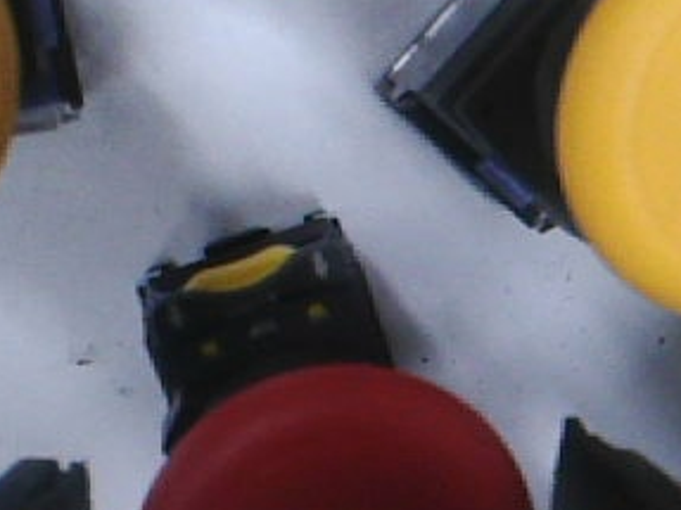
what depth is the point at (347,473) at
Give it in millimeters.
105

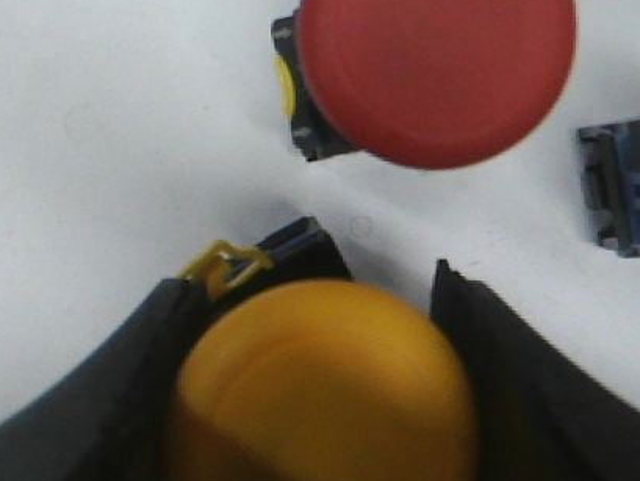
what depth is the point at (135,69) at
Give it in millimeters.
170

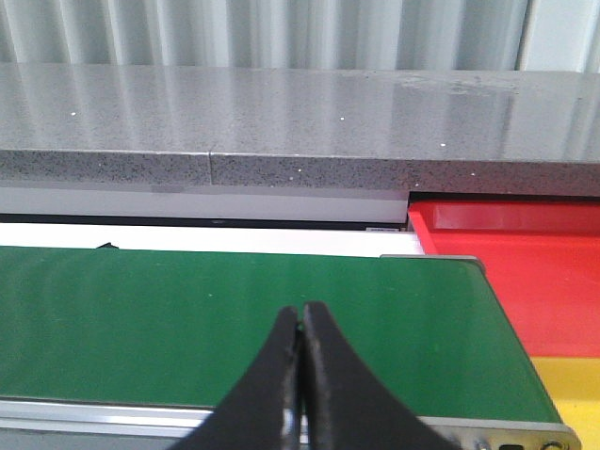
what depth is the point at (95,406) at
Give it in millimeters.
237

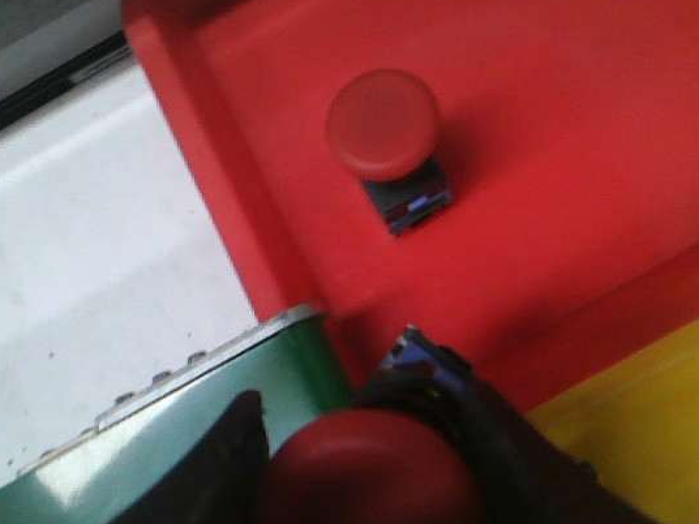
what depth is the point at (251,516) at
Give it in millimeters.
93

